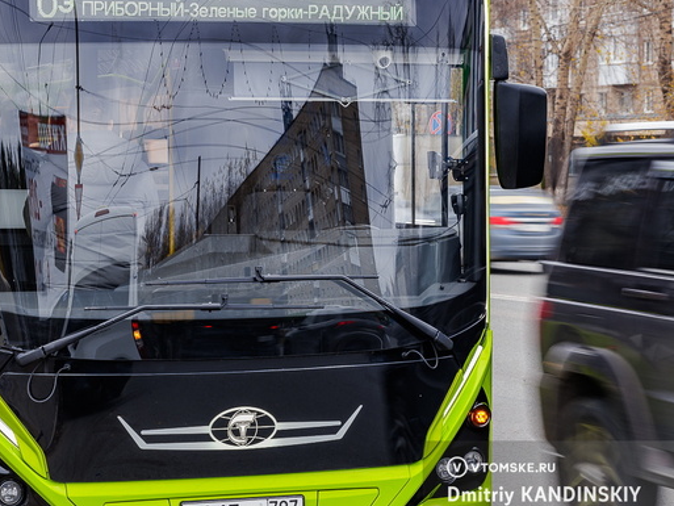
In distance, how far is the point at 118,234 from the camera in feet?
20.5

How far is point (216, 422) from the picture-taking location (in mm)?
6329

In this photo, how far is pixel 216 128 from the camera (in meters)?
6.36

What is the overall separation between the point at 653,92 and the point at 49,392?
3612cm

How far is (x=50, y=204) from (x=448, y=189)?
167cm

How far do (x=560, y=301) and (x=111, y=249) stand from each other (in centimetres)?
260

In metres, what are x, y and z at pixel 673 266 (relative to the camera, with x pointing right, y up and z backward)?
(1.49, -0.06, -7.01)

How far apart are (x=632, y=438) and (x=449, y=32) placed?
2042mm

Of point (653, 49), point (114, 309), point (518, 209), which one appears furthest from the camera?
point (653, 49)

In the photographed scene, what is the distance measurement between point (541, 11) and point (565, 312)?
1598 inches

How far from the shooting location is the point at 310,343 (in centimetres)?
643

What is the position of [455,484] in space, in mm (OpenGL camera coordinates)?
(504, -985, -6745)

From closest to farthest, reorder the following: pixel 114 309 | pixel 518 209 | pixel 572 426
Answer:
pixel 114 309 → pixel 572 426 → pixel 518 209

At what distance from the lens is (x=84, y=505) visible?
622 cm

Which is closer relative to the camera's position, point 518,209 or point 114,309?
point 114,309

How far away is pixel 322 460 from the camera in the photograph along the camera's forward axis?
6.48 meters

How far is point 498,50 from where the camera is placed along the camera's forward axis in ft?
23.5

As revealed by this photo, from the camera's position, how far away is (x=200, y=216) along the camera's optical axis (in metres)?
6.33

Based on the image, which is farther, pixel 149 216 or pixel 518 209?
pixel 518 209

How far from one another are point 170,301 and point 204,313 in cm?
14

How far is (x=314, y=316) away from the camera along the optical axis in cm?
643

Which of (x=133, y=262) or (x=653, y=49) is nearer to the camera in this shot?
(x=133, y=262)

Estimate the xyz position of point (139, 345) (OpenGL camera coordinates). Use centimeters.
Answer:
(-77, -36, -625)
